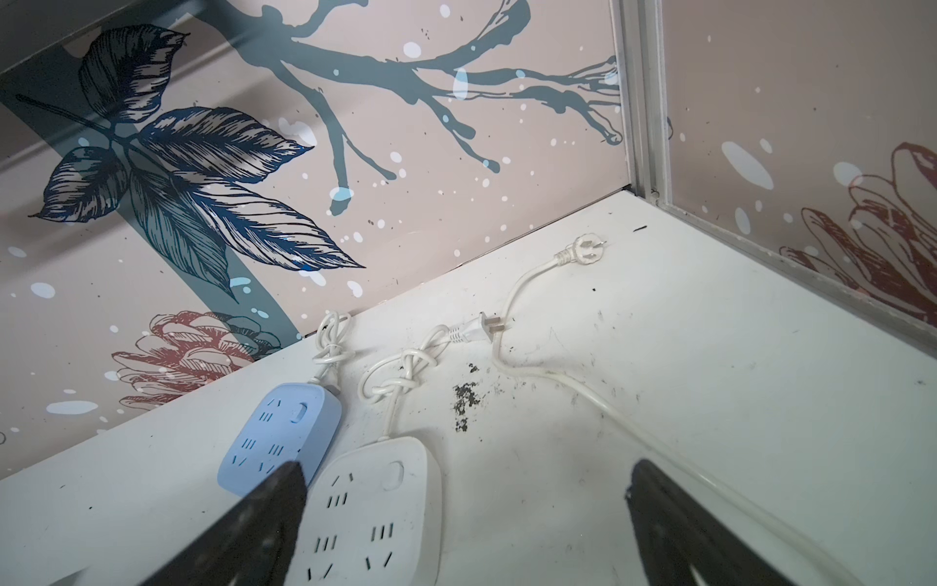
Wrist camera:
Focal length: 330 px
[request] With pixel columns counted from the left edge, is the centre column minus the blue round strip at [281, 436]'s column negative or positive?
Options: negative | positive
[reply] positive
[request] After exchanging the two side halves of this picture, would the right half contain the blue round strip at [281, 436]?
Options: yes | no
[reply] yes
